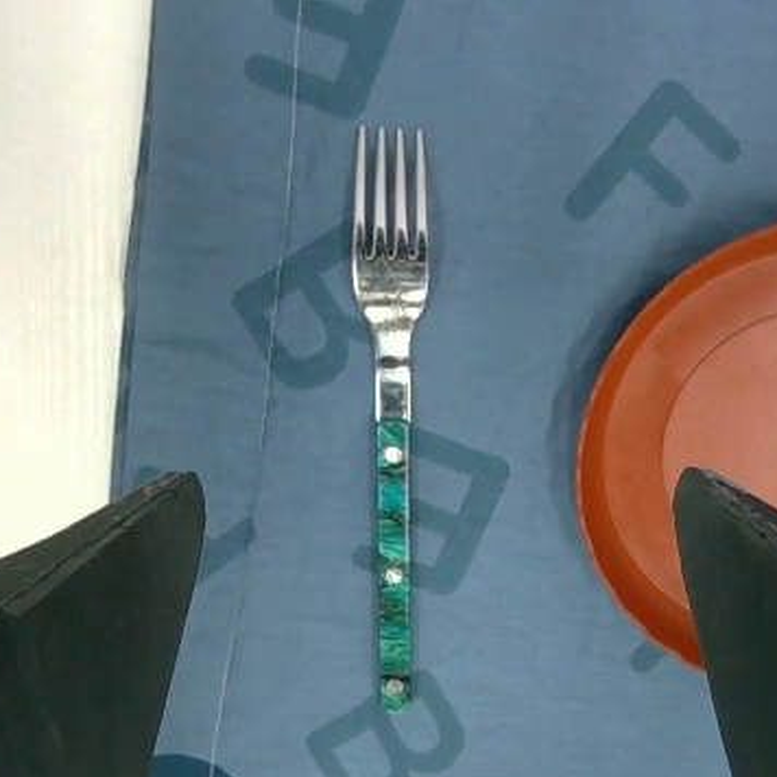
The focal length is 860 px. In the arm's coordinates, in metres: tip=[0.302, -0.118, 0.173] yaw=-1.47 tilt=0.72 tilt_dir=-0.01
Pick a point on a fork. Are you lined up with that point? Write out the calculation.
Fork: pixel (387, 245)
Spot straight below the gripper: (398, 370)
Error right in the image ≈ -0.004 m
Error up in the image ≈ 0.043 m
Image right, in the arm's axes = (cos(yaw), sin(yaw)) = (cos(-1.47), sin(-1.47)) = (0.101, -0.995)
Image up, in the arm's axes = (-sin(yaw), cos(yaw)) = (0.995, 0.101)
Move = error right × image right + error up × image up = -0.004 × (0.101, -0.995) + 0.043 × (0.995, 0.101) = (0.042, 0.008) m
Goal = tip + move = (0.302, -0.118) + (0.042, 0.008) = (0.344, -0.110) m
Distance to move = √(0.042² + 0.008²) = 0.043 m
Lined up (within 0.02 m)? 0.043 ≥ 0.02, so no
